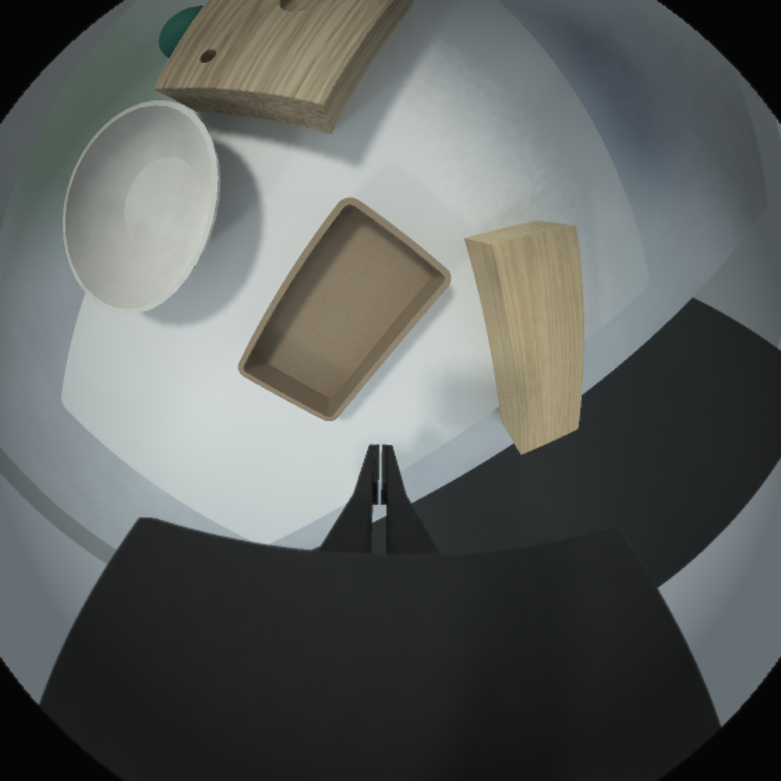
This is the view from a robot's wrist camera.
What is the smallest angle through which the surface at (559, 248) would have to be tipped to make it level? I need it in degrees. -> 0
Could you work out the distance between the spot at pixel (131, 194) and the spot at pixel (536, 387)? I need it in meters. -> 0.29
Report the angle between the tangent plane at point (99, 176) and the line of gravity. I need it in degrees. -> 32
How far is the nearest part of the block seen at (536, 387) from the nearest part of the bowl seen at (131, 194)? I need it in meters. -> 0.13
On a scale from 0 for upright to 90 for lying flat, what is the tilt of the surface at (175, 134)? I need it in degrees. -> 40
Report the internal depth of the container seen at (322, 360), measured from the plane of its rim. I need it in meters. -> 0.02
